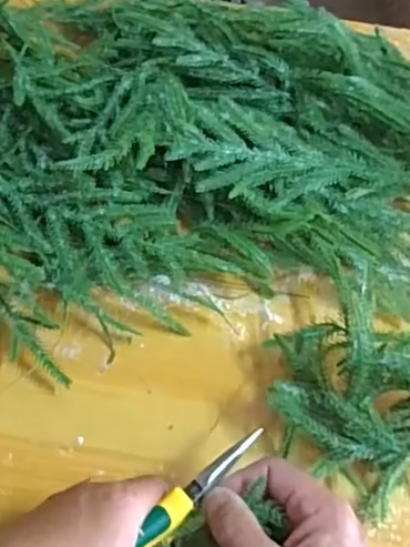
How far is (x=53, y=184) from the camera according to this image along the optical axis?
0.516 meters

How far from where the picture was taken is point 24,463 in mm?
457

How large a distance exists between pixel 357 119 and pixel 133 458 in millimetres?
343

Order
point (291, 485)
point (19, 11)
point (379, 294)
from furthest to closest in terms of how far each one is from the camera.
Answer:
point (19, 11)
point (379, 294)
point (291, 485)

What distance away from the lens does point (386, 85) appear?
0.600 m

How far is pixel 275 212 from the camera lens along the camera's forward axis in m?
0.530

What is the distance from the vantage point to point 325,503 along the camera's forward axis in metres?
0.396

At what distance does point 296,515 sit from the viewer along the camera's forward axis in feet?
1.305

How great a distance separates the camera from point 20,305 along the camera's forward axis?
473mm

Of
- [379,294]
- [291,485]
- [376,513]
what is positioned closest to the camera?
[291,485]

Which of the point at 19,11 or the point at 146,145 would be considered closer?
the point at 146,145

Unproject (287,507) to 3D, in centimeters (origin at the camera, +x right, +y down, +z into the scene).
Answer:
(4.5, 13.0, 40.1)

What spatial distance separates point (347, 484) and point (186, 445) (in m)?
0.109

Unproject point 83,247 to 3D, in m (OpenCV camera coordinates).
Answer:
(-0.094, -0.020, 0.502)

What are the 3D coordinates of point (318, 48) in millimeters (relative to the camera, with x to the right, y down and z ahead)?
(101, -199, 567)

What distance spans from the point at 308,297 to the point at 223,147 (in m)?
0.141

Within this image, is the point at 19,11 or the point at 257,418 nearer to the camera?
the point at 257,418

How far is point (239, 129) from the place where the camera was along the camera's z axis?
528 millimetres

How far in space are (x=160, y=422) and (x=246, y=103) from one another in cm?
28.4

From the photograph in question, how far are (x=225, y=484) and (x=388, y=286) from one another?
21.4 cm

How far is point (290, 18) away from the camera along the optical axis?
561 millimetres

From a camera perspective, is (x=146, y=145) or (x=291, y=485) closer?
(x=291, y=485)

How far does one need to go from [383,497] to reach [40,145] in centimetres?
36.9
